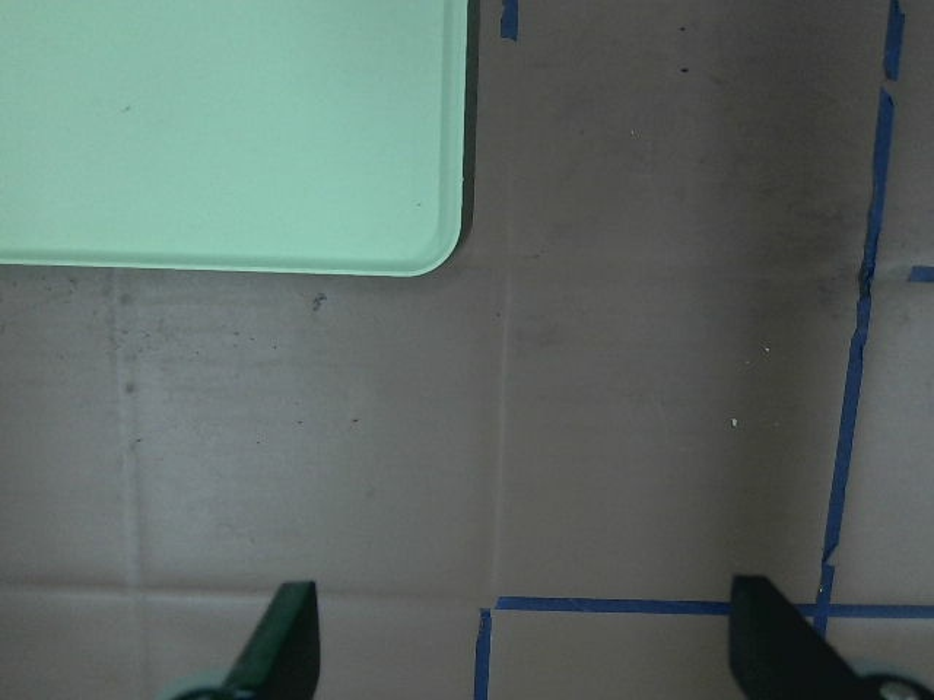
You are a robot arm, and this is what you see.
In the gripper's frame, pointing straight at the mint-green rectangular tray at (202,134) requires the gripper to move up.
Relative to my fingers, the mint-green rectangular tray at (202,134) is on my left.
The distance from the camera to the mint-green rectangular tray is 0.417 metres.
